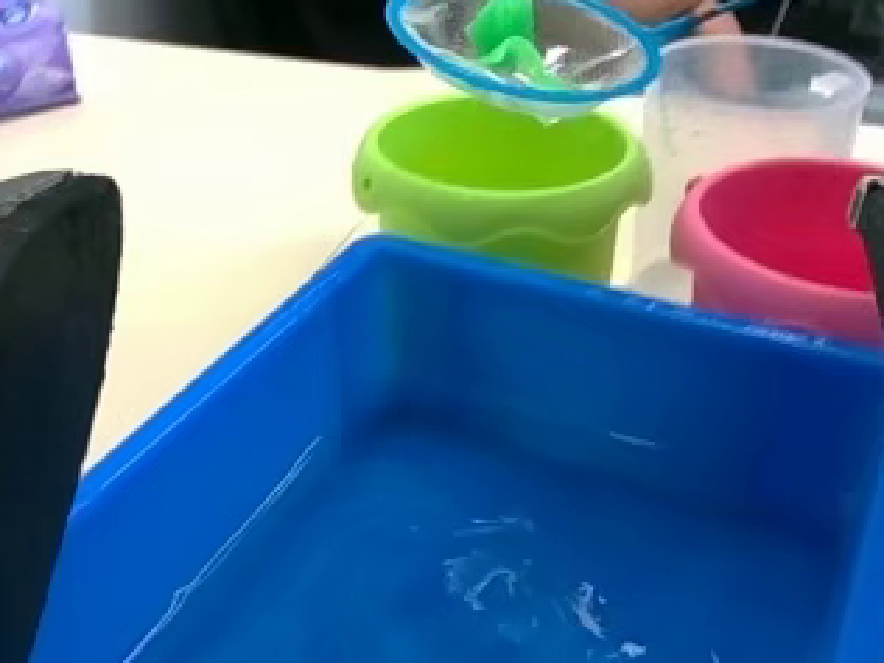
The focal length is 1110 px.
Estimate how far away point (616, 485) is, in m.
0.382
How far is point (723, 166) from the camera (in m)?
0.443
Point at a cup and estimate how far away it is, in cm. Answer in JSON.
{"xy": [490, 155], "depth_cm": 48.4}
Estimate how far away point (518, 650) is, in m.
0.321
